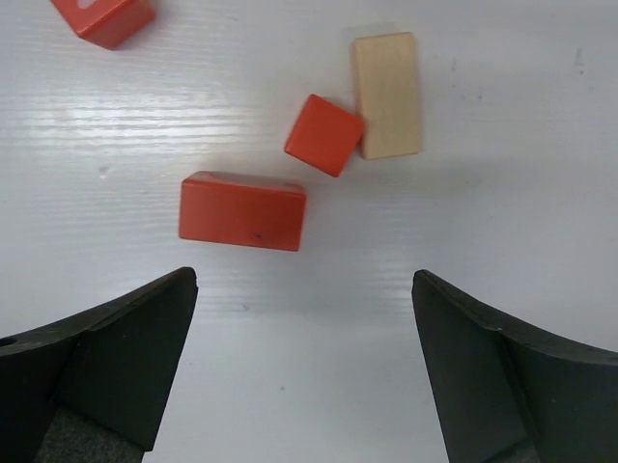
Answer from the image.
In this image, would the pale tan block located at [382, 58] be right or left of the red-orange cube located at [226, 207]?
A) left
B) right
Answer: B
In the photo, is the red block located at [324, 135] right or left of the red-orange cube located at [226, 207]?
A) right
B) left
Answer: A
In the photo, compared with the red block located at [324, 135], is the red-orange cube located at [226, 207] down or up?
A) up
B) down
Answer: B
